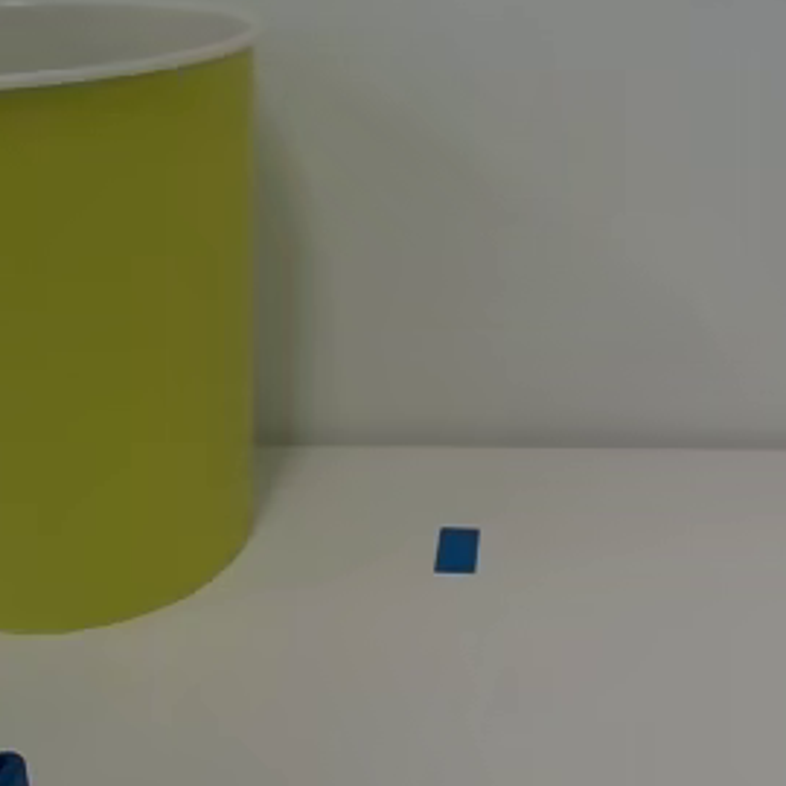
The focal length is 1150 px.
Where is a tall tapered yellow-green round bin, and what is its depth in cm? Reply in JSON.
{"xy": [27, 289], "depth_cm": 39.4}
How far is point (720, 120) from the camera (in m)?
0.51
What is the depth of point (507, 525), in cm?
53.9
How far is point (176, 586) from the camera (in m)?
0.49
